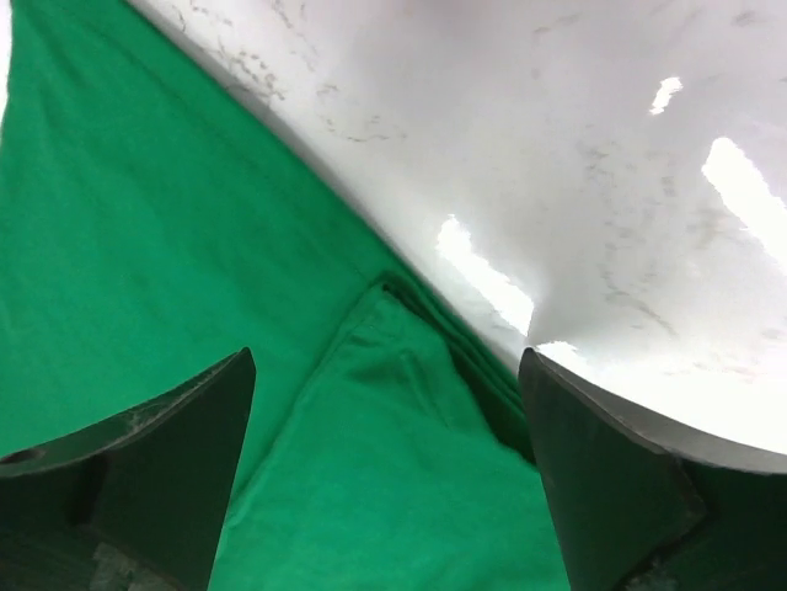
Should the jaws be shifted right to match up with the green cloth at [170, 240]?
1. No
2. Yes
1. No
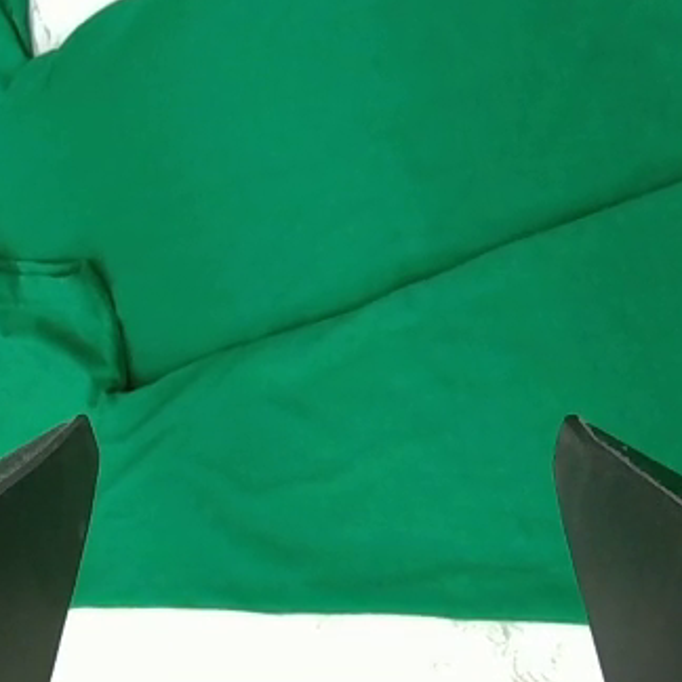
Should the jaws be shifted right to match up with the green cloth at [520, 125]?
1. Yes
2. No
1. Yes
